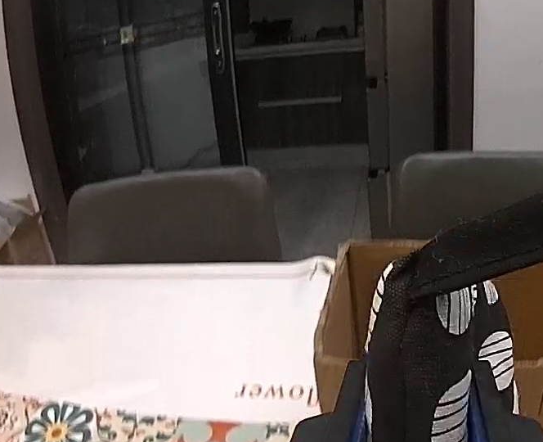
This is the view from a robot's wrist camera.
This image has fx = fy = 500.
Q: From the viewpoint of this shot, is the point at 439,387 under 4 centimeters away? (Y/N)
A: N
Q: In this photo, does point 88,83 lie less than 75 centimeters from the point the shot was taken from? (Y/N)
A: N
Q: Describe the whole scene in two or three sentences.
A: A table with a white cloth and a floral border stands in front of two dark chairs. An open cardboard box and a black fabric item with white patterned shapes are at the right. Behind the chairs are a dark-framed glass door and an opening to a room with dark cabinets.
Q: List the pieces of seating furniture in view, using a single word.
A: Chairs
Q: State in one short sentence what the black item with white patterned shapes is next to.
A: It is next to an open cardboard box.
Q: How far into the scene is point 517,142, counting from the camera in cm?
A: approximately 131.0 centimeters
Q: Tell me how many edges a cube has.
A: A cube has 12 edges.
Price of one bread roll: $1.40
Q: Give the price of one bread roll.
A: $1.40
